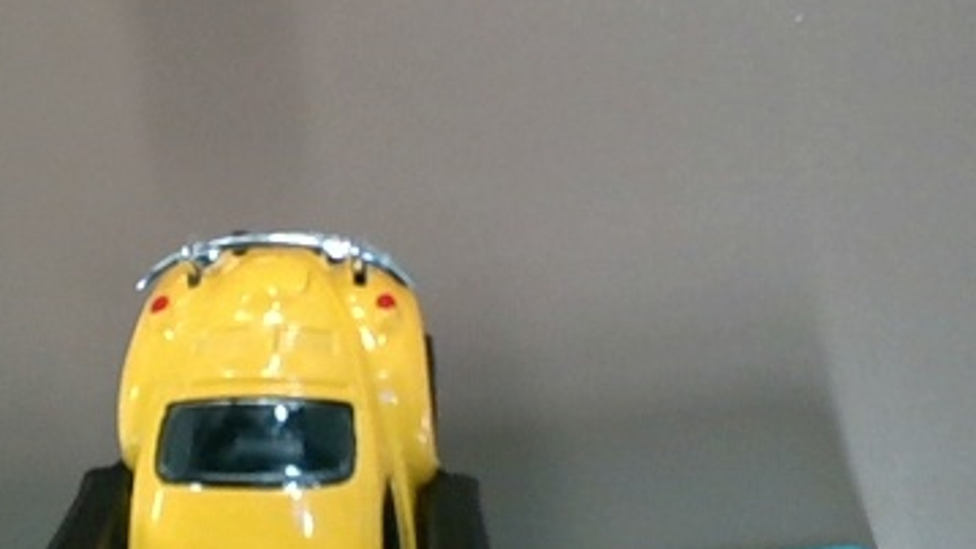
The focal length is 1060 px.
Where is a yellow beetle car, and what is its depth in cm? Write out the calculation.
Position in the image: (275, 419)
Endpoints: (129, 524), (416, 508)
Apparent size = √((416 − 129)² + (524 − 508)²) = 287 px
Real size ≈ 4.0 cm
Distance = focal length × real size / apparent size = 1060 × 4.0 / 287 = 14.8 cm
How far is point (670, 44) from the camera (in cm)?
31.8
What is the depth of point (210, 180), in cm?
34.4
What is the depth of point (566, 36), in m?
0.32
